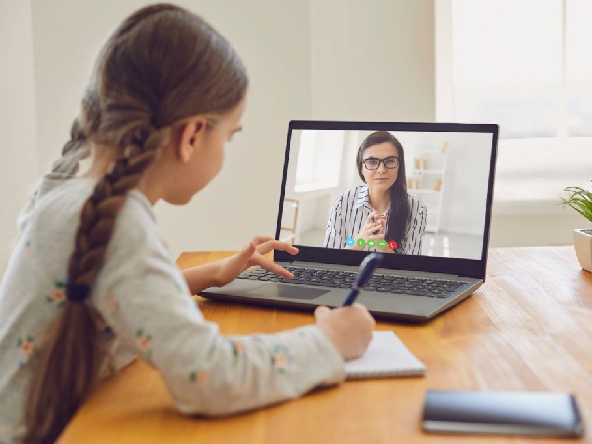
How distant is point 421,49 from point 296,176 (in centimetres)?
135

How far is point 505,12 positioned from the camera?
251cm

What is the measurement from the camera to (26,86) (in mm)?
2142

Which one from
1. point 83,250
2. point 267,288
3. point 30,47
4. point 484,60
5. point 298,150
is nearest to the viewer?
point 83,250

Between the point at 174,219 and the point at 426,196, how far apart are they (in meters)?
1.39

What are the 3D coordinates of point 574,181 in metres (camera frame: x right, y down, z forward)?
(1.04, -0.15, 2.58)

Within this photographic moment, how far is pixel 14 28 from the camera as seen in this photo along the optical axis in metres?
2.11

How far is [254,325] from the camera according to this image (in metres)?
0.93

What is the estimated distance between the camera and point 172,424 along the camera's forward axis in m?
0.62

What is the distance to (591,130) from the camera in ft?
8.53

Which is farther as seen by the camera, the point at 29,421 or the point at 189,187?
the point at 189,187

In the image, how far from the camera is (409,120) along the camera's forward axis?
8.10 feet

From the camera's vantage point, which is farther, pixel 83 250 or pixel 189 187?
pixel 189 187

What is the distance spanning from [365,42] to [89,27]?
3.11 ft

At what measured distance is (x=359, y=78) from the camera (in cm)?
247

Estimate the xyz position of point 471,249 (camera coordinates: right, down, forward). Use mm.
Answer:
(291, 46, 1138)

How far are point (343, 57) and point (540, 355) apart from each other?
1.85m

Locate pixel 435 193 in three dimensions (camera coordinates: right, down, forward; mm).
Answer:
(242, -50, 1190)

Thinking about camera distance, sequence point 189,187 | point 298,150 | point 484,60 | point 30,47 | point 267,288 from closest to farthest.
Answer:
point 189,187 → point 267,288 → point 298,150 → point 30,47 → point 484,60

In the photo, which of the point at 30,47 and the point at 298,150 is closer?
the point at 298,150

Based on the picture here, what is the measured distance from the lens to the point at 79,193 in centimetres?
70

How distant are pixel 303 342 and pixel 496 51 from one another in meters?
2.12

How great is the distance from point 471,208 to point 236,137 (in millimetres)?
1393
